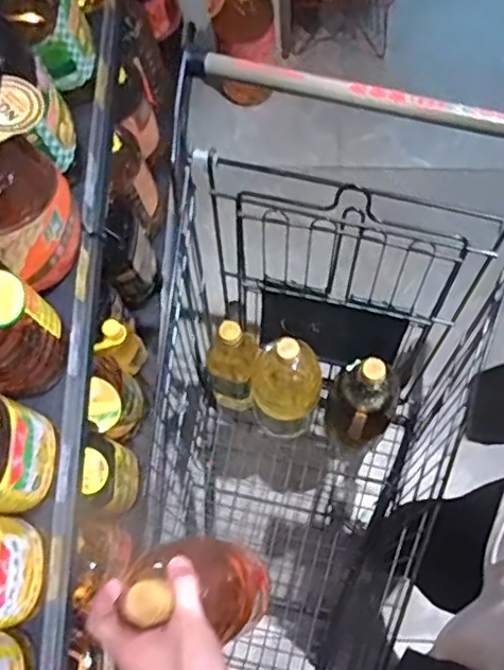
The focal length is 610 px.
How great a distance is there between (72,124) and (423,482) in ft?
2.603

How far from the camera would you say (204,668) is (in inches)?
17.22

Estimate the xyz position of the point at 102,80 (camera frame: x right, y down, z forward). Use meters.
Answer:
(-0.253, -0.430, 1.138)

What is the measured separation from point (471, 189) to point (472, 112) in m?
1.003

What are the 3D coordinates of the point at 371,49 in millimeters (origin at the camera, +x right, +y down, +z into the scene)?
(318, -738, 1698)

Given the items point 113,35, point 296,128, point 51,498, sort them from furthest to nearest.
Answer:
1. point 296,128
2. point 113,35
3. point 51,498

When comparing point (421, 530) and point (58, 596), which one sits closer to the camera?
point (421, 530)

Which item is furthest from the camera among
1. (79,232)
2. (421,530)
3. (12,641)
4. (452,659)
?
(79,232)

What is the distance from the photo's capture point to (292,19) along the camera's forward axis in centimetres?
162.1

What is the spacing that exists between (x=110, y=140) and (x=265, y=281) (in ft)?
1.488

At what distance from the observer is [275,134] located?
64.35 inches

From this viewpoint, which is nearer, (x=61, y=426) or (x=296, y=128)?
(x=61, y=426)

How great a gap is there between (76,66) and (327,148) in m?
0.738

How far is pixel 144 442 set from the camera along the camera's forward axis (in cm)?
130.4

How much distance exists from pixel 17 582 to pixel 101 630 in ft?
1.242

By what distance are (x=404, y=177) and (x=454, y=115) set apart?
985 mm

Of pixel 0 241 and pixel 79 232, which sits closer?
pixel 0 241

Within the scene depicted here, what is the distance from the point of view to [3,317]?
0.801m

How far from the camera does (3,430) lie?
0.755m

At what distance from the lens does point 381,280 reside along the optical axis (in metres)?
0.867

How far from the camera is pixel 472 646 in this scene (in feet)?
1.570

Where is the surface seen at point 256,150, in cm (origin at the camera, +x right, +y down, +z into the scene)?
(1.5, -46.9, 166.0)

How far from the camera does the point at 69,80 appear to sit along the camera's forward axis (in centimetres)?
110.2
